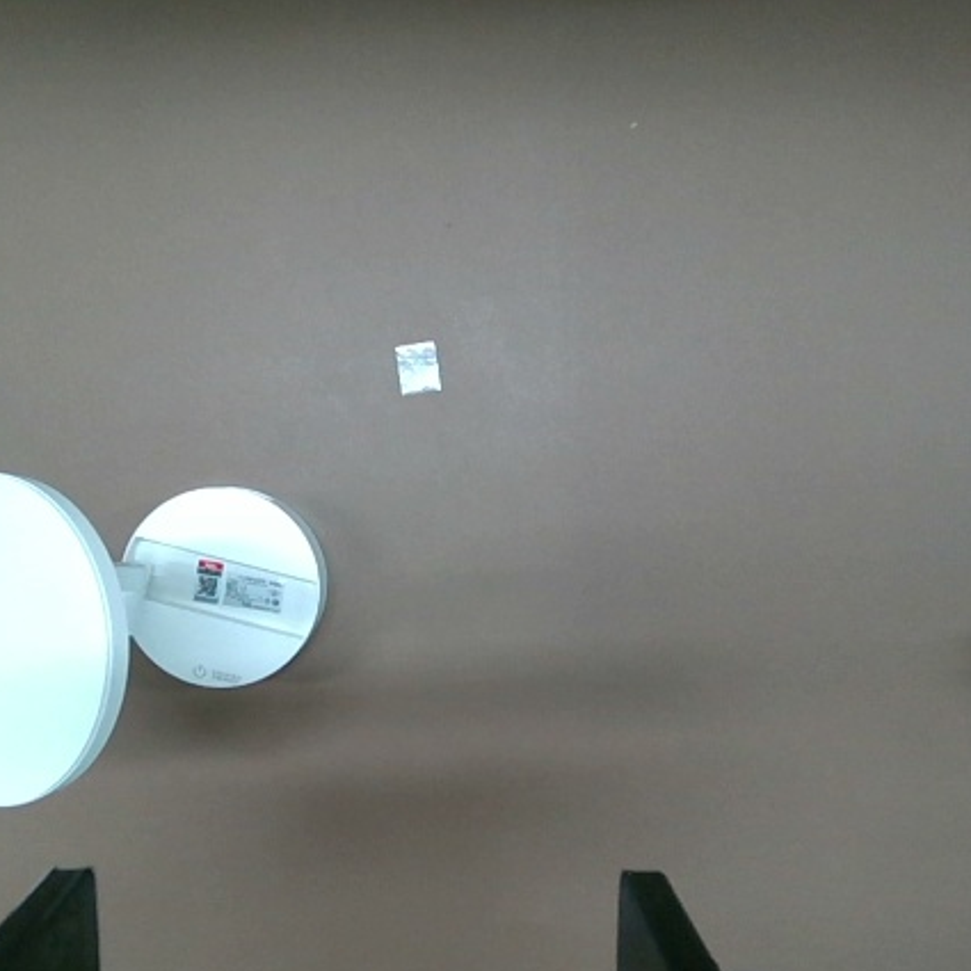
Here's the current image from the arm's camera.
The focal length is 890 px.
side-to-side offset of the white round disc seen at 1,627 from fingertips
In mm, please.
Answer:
left by 136 mm
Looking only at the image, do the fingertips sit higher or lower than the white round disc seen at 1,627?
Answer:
lower
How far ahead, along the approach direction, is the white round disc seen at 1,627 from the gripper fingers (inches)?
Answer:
about 5.8 in
